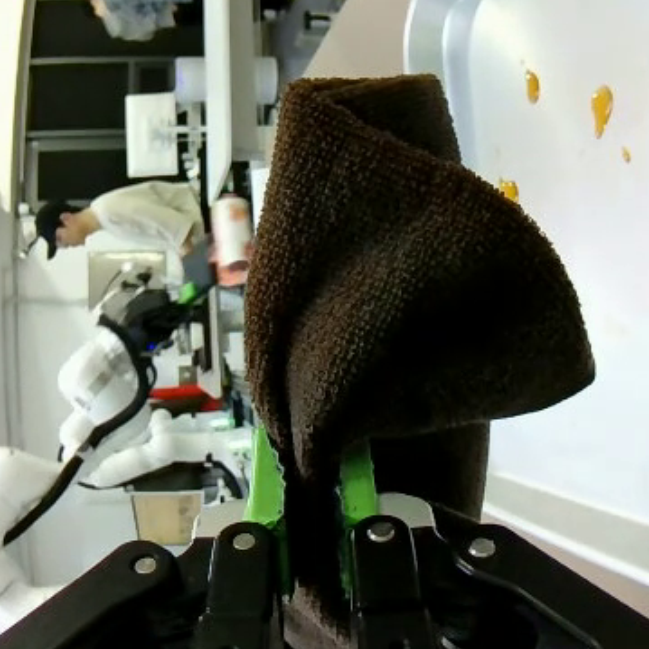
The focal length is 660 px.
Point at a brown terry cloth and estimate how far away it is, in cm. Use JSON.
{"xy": [414, 310], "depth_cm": 11.2}
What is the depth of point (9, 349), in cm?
532.8
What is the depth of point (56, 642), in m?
0.077
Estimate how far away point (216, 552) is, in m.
0.096
